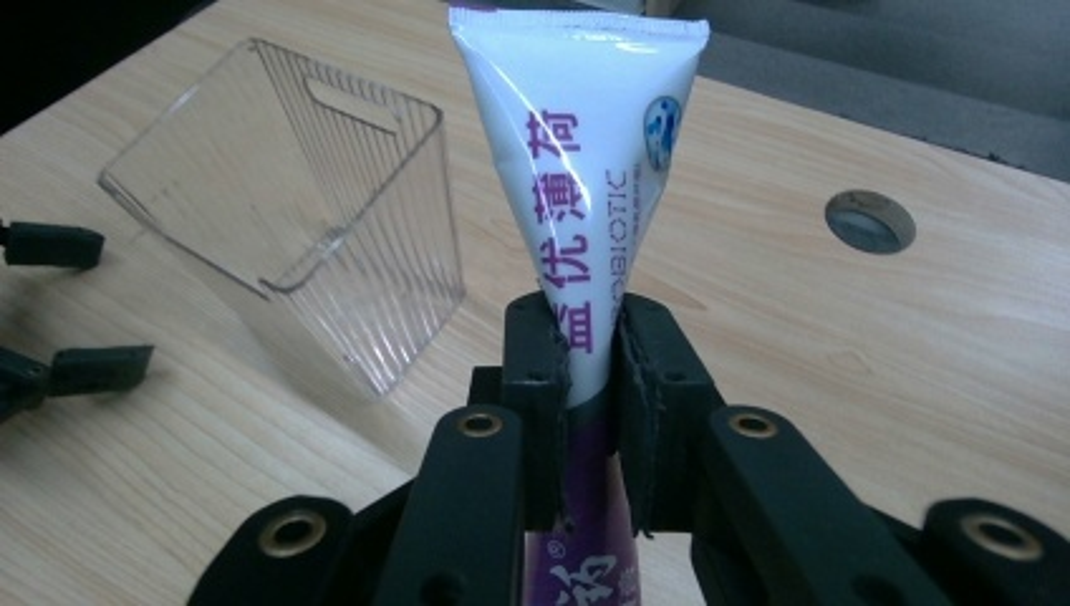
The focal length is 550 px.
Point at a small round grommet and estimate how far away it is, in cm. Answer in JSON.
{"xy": [869, 220], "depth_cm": 32.9}
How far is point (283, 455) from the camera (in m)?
0.257
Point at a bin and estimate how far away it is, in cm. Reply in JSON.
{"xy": [288, 205], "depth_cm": 29.2}
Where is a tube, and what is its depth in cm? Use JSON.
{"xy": [581, 165], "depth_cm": 8.1}
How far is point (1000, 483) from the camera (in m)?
0.238
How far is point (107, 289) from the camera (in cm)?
31.5
